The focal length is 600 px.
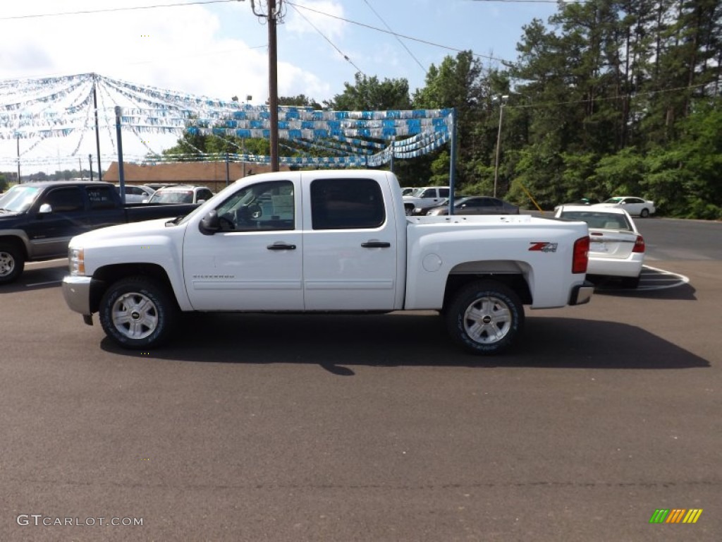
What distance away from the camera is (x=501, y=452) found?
164 inches

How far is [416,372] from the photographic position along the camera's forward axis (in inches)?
231

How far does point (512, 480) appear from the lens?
3.79 m

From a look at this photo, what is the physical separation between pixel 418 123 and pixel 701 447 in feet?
44.1

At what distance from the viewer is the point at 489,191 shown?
59.8m

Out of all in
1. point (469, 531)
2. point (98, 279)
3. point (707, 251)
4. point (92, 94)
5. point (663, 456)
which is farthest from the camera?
point (707, 251)

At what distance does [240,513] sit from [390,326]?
4.56 m

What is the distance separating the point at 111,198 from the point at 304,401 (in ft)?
28.9

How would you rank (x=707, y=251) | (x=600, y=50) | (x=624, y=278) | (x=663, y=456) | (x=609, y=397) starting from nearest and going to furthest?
1. (x=663, y=456)
2. (x=609, y=397)
3. (x=624, y=278)
4. (x=707, y=251)
5. (x=600, y=50)

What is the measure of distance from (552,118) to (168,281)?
5260 cm

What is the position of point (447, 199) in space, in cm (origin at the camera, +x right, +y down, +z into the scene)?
(498, -413, 3441)

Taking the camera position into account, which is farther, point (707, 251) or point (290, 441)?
point (707, 251)

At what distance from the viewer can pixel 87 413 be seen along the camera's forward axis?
4.79 metres

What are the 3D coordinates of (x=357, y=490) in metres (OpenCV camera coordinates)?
(-0.02, 1.34, 3.64)

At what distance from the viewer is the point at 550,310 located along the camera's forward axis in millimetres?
8922

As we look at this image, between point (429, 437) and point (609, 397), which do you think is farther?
point (609, 397)

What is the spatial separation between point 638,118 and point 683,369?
53.3 meters

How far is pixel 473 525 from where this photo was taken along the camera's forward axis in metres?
3.29

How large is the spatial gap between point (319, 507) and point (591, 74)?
5701 cm

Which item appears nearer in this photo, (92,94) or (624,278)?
(624,278)

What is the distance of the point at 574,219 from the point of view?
1141 cm

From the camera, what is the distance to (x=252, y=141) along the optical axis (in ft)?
201

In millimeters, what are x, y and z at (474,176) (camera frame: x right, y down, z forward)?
(12423, -10346, 65062)
